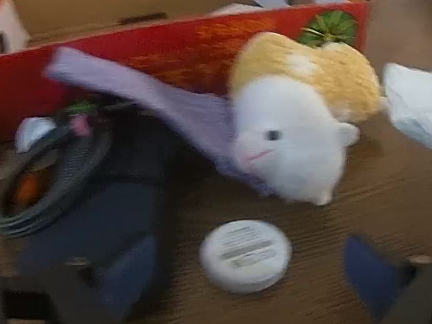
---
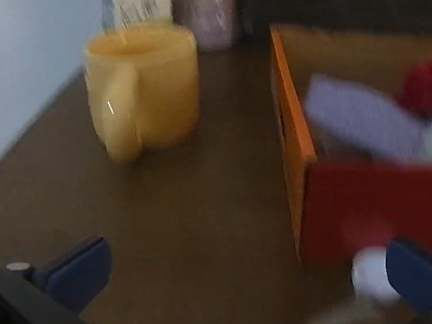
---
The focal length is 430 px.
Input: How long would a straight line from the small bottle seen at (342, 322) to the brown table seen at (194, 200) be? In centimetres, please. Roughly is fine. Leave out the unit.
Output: 14
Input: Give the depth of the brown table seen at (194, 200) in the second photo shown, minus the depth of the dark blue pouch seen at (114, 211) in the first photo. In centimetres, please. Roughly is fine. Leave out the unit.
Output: 9
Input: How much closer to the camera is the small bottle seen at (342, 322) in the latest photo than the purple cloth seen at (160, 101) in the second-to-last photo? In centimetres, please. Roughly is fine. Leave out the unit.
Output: 3
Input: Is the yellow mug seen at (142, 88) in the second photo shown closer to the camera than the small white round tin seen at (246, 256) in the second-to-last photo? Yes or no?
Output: No.
